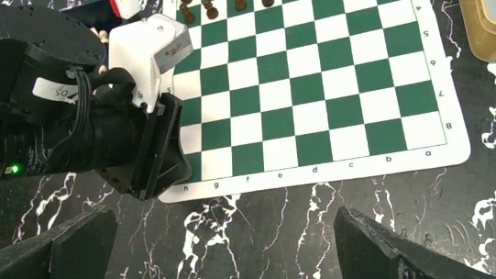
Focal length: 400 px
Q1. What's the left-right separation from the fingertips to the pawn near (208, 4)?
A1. left: 3.2 centimeters

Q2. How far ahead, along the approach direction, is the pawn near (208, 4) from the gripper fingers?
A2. 41.7 centimeters

